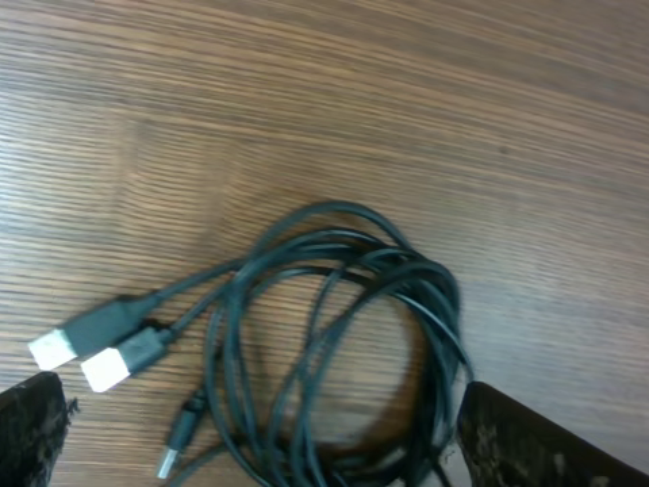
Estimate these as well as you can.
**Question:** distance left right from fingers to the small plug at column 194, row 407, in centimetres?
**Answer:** 2.9 centimetres left, roughly.

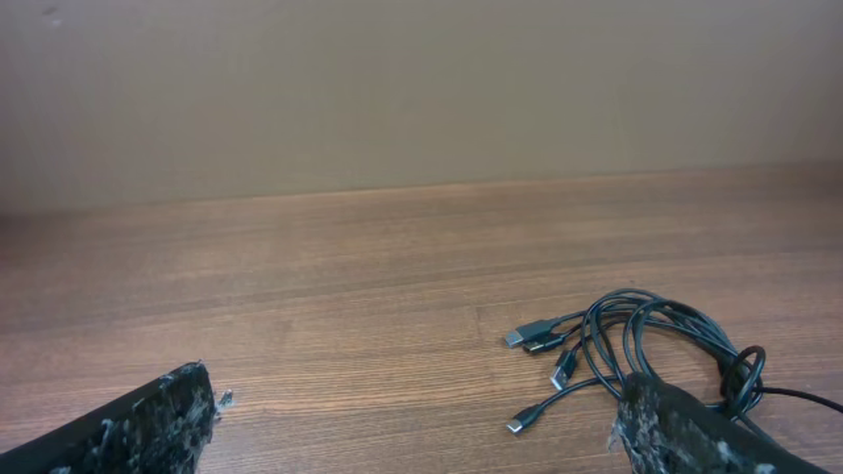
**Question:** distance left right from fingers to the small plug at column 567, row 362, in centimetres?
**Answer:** 10.8 centimetres right, roughly.

